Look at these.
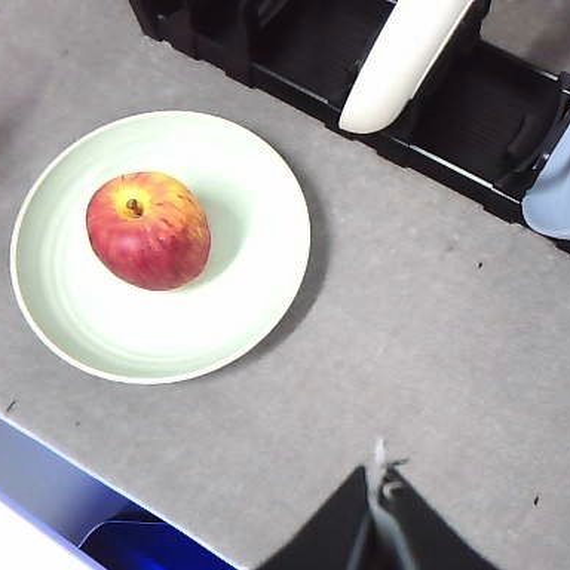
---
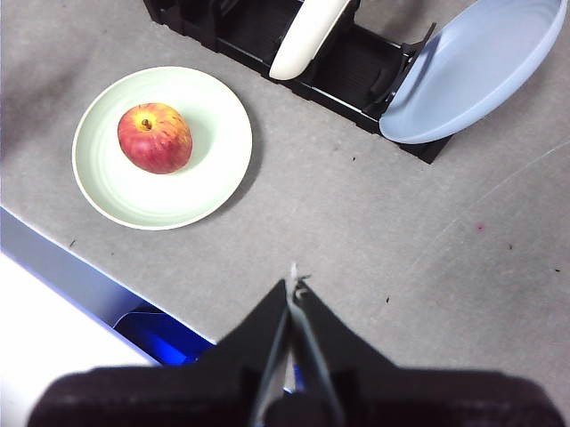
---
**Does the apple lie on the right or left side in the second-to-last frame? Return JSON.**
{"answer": "left"}

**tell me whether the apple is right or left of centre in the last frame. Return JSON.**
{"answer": "left"}

